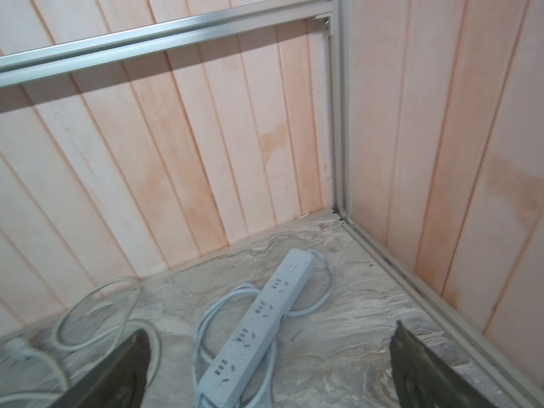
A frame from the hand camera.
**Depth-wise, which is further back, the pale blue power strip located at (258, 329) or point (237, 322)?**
Point (237, 322).

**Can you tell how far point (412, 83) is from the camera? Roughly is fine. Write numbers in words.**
Three hundred forty-one millimetres.

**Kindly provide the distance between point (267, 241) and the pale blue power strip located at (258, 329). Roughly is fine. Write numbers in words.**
Two hundred eighteen millimetres.

